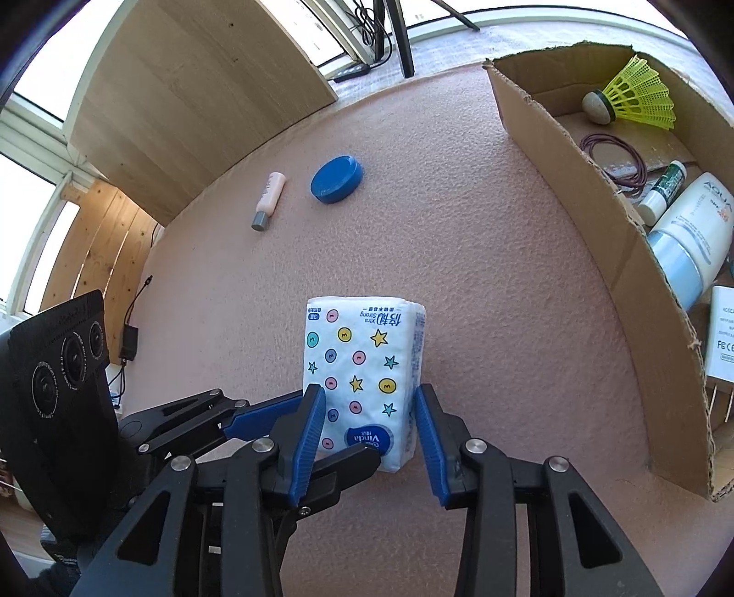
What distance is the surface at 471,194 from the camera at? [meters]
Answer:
0.170 meters
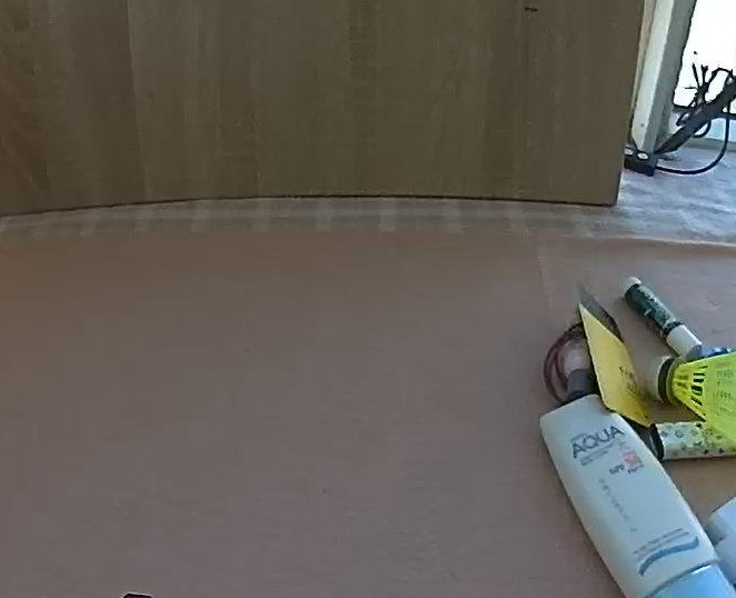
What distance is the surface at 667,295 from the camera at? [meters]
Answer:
0.436 meters
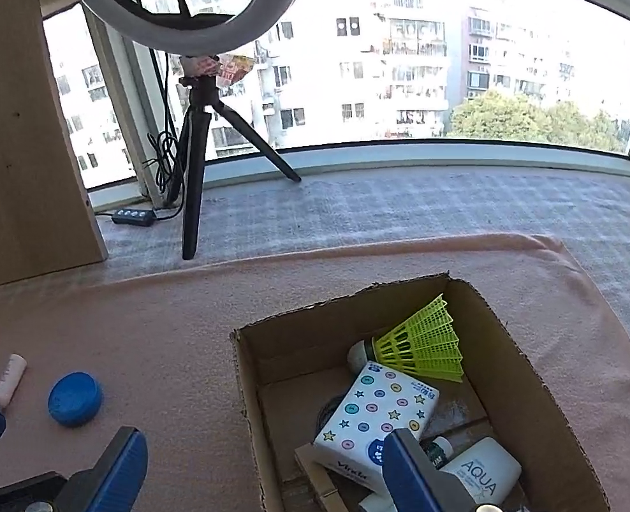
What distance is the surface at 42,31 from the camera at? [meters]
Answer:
0.300 meters
